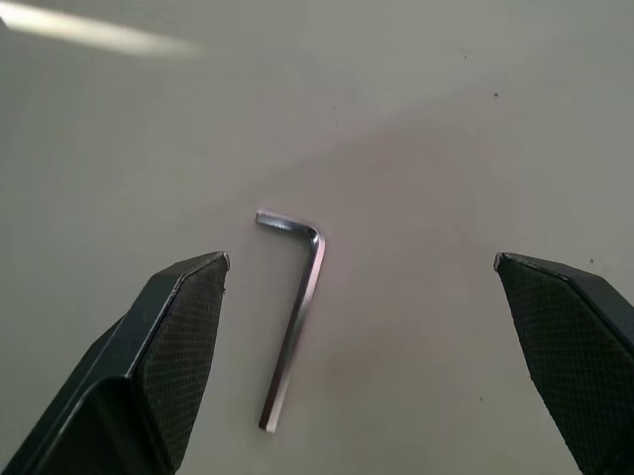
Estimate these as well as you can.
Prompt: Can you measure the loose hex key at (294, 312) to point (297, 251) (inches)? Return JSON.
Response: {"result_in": 0.8}

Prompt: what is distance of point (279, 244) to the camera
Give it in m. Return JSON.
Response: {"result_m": 0.136}

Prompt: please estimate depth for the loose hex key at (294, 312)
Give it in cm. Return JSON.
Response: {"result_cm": 12.7}

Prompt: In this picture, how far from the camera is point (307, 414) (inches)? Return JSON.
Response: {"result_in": 4.4}

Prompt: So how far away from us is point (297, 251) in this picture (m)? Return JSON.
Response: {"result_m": 0.135}

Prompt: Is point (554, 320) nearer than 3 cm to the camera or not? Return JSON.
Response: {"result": false}

